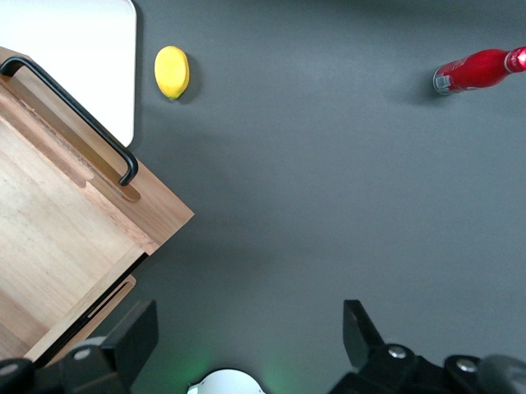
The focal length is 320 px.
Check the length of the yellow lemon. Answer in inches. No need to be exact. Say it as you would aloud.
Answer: Three inches
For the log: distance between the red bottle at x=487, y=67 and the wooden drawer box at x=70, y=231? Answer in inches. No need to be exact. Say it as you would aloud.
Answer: Twenty-two inches
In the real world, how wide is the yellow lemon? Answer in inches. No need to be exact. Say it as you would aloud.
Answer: Two inches
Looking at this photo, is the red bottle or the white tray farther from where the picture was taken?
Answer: The white tray
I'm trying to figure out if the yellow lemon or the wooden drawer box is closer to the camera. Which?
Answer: The wooden drawer box
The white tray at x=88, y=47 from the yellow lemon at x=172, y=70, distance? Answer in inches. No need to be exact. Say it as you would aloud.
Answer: Seven inches
